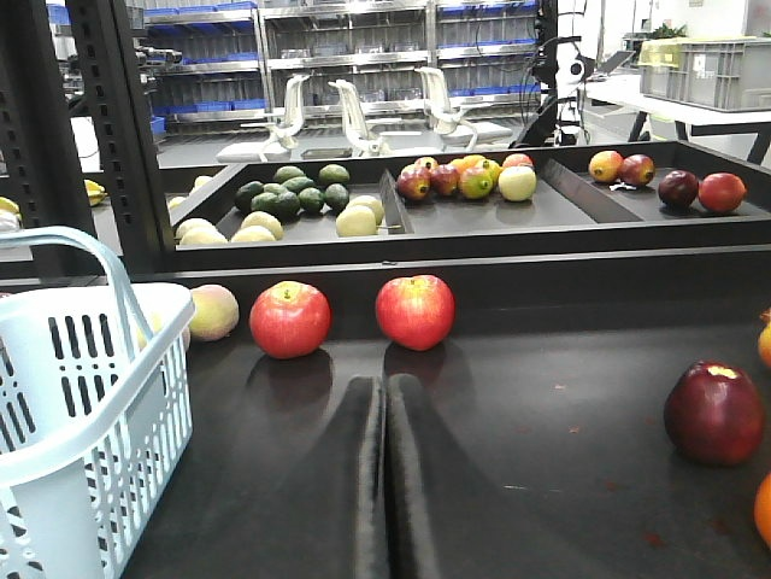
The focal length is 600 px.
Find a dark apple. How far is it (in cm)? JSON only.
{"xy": [713, 414], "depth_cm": 48.3}
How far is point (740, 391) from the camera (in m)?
0.484
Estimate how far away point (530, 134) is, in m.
2.404
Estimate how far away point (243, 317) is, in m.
0.846
